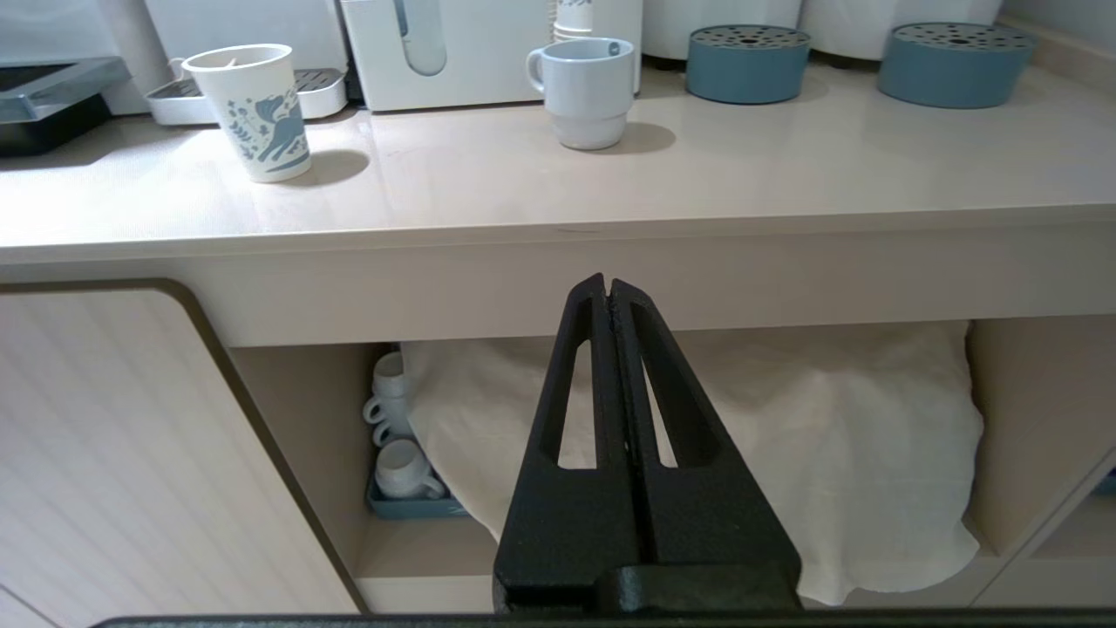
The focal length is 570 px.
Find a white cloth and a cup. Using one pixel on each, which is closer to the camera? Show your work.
White cloth: pixel (842, 402), depth: about 65.6 cm
Cup: pixel (241, 72), depth: about 39.9 cm
Depths: 39.9 < 65.6
Closer to the camera: cup
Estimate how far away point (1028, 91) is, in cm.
56.5
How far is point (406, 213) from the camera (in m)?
0.406
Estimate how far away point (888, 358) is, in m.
0.684
